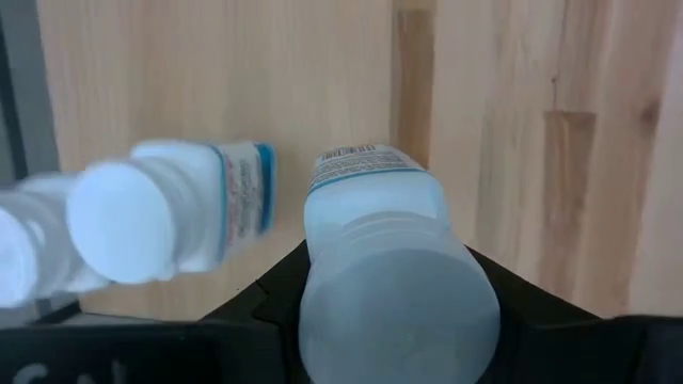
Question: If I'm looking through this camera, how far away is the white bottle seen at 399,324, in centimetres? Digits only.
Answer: 7

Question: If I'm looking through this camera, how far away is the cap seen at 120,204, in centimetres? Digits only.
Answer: 11

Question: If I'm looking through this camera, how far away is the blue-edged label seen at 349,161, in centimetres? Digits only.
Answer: 11

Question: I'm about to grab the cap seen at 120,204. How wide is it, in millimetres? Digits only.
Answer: 34

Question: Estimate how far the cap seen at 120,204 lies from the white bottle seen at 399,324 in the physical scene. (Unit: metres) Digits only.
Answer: 0.09

